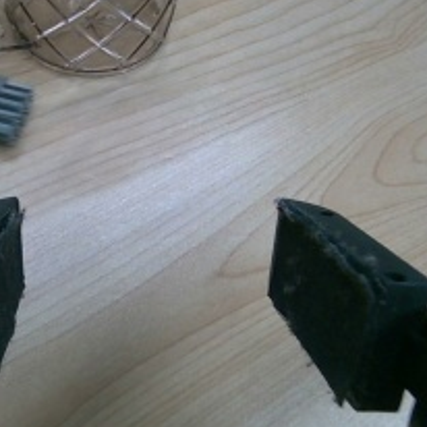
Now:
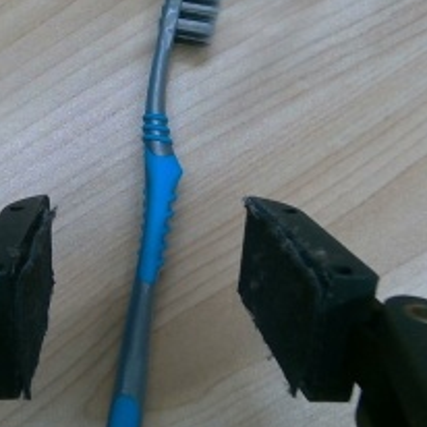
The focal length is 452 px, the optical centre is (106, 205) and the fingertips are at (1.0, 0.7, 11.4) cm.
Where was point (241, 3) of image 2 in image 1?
[49, 115]
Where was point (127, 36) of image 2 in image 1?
out of view
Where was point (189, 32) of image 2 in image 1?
out of view
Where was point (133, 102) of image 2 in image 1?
out of view
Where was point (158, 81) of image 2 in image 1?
out of view
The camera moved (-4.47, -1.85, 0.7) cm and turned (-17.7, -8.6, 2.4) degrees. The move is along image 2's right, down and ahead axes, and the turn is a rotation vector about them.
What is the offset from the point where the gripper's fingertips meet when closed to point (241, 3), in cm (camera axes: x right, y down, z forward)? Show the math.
In image 1: (49, 115)
Lens distortion: small
Without the rotation = (49, 115) rotated by (17.7, 8.6, -2.4) degrees = (108, -42)
Shift in x = 108 - 241 = -133 px
Pixels from centre = 108 - 106 = 2 px
Depth = (focal length * move right - pixels from centre * move ahead) / shift = (452 * (-4.47) - 2 * 0.7) / (-133) = (-2020.44 - 1.4) / (-133) = -2021.84 / (-133) = 15.2 cm
Right of the camera = (x - centre x) * depth / focal length = (241 - 106) * 15.2 / 452 = 4.5 cm
Down from the camera = (y - centre y) * depth / focal length = (3 - 205) * 15.2 / 452 = -6.8 cm
From the fingertips = (right, down, depth) - fingertips = (4.5, -6.8, 15.2) - (1.0, 0.7, 11.4) = (3.5, -7.5, 3.8) cm
Would closing now pinch that exact spot? no
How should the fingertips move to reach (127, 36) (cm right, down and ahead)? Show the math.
In image 1: out of view, so can't triangulate
Depth ~ 15.4 cm
Right of the camera = (x - centre x) * depth / focal length = (127 - 106) * 15.4 / 452 = 0.7 cm
Down from the camera = (y - centre y) * depth / focal length = (36 - 205) * 15.4 / 452 = -5.8 cm
From the fingertips = (right, down, depth) - fingertips = (0.7, -5.8, 15.4) - (1.0, 0.7, 11.4) = (-0.3, -6.5, 4.0) cm
Would closing now pinch that exact spot? no
